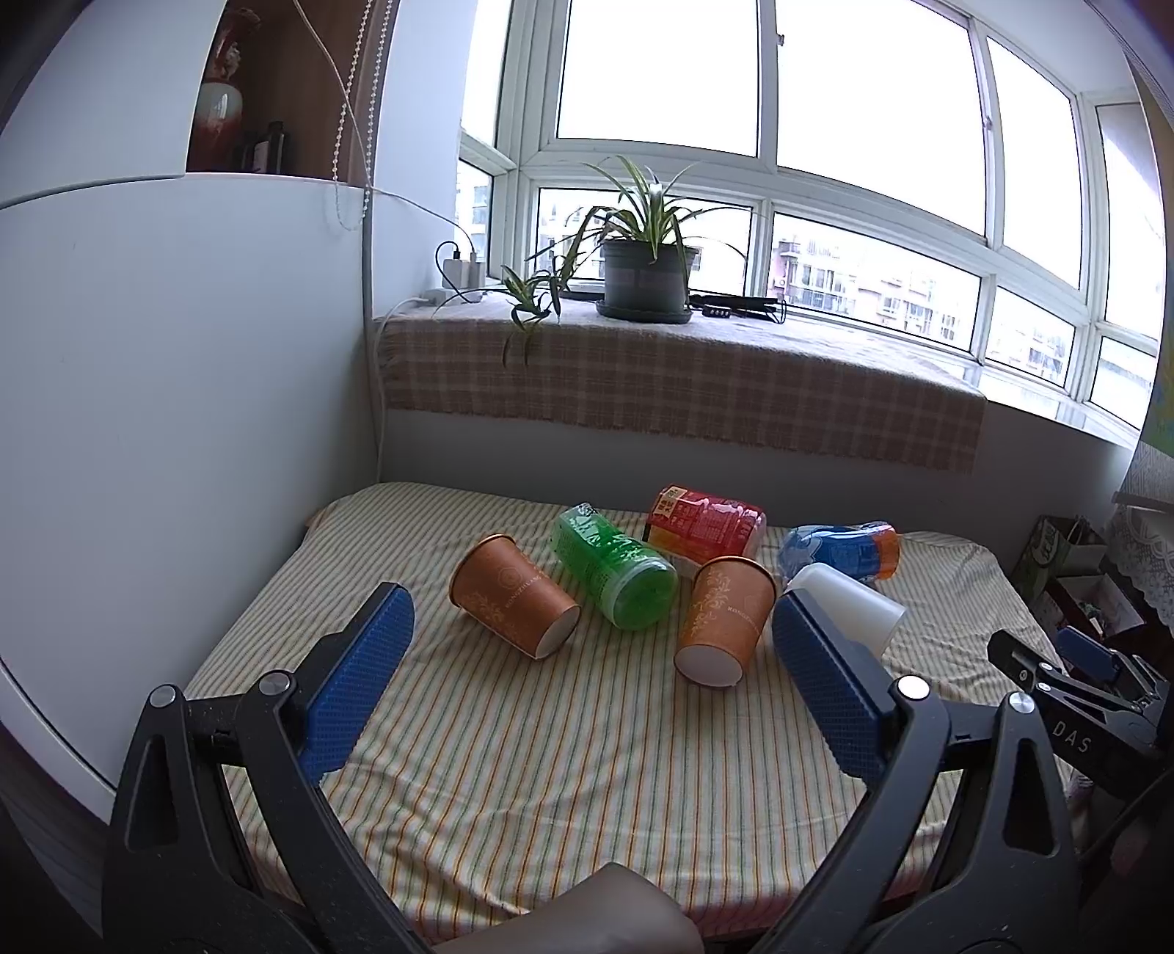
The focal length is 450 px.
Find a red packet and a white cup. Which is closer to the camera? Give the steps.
Red packet: at (705, 525), depth: about 36.6 cm
White cup: at (852, 610), depth: about 27.5 cm
Depths: 27.5 < 36.6
Closer: white cup
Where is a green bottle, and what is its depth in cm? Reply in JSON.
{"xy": [613, 569], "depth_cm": 33.0}
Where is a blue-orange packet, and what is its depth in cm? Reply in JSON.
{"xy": [841, 547], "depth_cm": 36.0}
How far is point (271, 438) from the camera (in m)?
0.403
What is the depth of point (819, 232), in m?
1.071
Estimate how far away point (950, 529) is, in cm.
57.0
